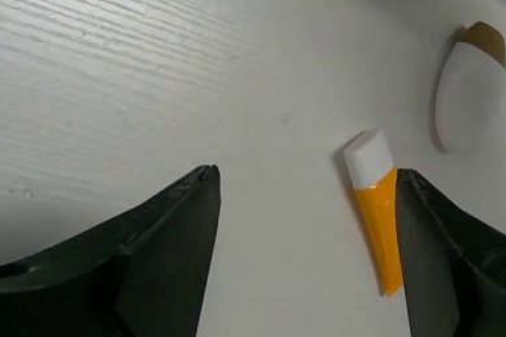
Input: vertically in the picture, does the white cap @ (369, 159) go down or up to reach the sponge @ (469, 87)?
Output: up
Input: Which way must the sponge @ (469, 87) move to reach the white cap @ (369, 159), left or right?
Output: left
